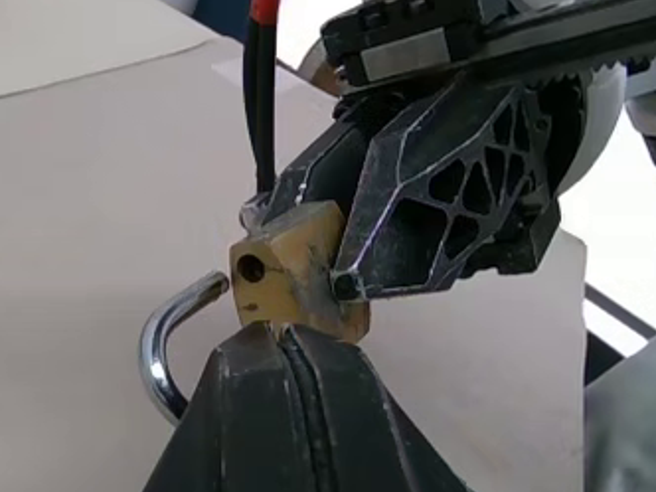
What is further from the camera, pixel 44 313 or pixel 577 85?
pixel 44 313

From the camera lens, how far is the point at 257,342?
0.092m

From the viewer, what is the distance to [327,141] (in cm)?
16.1

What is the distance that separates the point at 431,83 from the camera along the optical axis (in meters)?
0.168

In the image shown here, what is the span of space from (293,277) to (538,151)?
0.084m

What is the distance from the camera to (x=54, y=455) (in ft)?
0.772

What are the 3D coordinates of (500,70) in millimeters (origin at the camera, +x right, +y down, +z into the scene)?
(33, -34, 162)

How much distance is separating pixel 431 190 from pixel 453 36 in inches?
1.73

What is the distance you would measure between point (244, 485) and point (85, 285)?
0.875 ft

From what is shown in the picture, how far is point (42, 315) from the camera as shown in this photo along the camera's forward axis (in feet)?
0.936

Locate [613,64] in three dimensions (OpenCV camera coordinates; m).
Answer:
(0.052, -0.033, 0.155)

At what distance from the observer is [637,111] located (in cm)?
27.3

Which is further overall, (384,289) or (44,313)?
(44,313)

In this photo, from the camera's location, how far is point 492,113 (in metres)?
0.151

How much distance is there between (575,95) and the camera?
18.2 centimetres

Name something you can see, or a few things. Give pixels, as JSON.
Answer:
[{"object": "shackle", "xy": [155, 348]}]

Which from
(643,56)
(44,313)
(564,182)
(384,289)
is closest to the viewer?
(384,289)

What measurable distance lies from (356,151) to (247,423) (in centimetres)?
10.0
